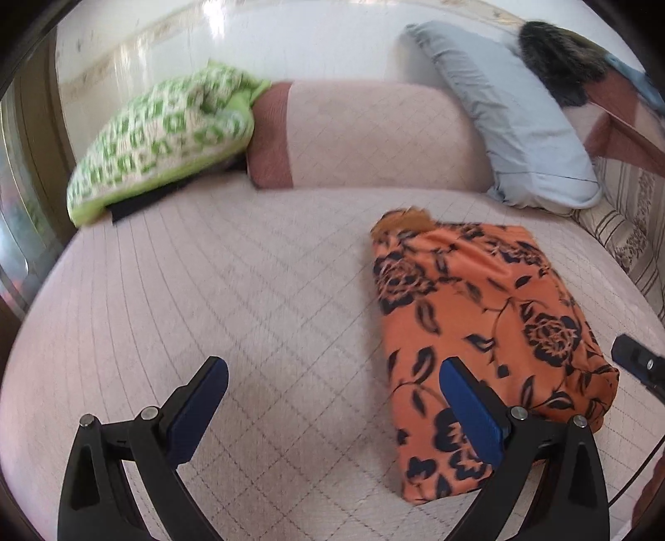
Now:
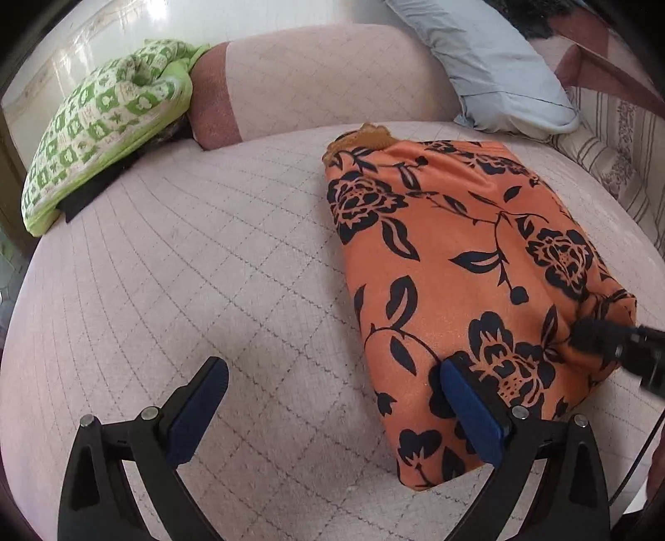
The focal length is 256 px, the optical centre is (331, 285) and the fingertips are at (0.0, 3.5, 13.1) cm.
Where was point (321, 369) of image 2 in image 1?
[352, 409]
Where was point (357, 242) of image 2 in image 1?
[395, 315]
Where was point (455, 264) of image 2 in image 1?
[464, 342]
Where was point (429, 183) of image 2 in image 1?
[457, 269]
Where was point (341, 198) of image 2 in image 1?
[386, 275]
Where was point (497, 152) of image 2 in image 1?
[519, 236]
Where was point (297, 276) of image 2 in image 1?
[340, 333]
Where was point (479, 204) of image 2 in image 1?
[492, 291]
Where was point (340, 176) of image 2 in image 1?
[386, 255]
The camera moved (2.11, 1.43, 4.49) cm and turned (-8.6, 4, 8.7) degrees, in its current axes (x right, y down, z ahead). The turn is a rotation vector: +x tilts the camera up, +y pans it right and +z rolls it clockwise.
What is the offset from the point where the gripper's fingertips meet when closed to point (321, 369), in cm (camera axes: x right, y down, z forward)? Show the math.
In image 1: (352, 409)
Lens distortion: too large to triangulate
Estimated depth: about 14.3 cm
Right of the camera: about -0.6 cm
Down from the camera: about 4.9 cm
Offset = (right, down, depth) - fingertips = (-0.6, 4.9, 14.3) - (0.0, 3.5, 13.1) = (-0.6, 1.4, 1.2) cm
Between the fingers? maybe
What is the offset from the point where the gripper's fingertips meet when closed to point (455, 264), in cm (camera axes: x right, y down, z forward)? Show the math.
In image 1: (464, 342)
Lens distortion: too large to triangulate
Estimated depth: about 12.3 cm
Right of the camera: about 6.5 cm
Down from the camera: about -1.1 cm
Offset = (right, down, depth) - fingertips = (6.5, -1.1, 12.3) - (0.0, 3.5, 13.1) = (6.5, -4.6, -0.8) cm
Between the fingers? no
